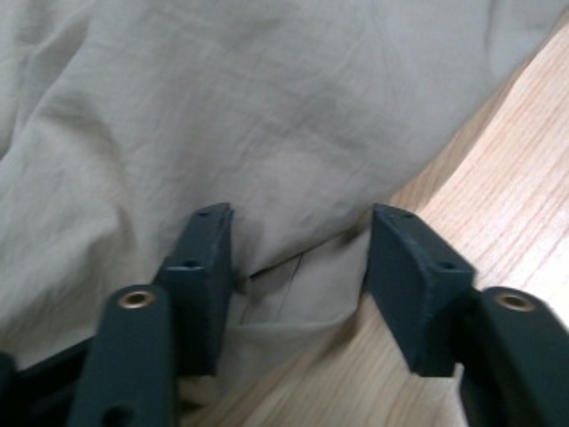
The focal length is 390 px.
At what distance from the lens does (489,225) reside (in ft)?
0.38

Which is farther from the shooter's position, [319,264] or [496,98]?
[496,98]

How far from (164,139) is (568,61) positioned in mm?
137

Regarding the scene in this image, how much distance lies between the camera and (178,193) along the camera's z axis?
0.10m

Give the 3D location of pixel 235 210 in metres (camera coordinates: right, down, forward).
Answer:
(-0.013, -0.001, 0.101)

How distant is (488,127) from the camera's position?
0.13 meters

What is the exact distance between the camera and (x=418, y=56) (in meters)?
0.12

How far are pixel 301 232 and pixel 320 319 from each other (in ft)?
0.07

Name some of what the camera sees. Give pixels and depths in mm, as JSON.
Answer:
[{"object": "shorts", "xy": [242, 107], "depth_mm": 105}]

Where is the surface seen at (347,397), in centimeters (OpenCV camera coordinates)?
(1.6, 4.8, 10.2)

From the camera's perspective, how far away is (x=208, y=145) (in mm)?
103

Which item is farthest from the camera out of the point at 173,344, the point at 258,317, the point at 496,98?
the point at 496,98

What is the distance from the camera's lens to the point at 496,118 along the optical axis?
13.0cm

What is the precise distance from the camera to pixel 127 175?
0.339 feet

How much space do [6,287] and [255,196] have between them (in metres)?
0.07

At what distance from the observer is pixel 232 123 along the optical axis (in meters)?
0.10

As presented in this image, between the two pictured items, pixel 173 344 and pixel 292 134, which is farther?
pixel 292 134

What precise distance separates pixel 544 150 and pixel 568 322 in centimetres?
5.3
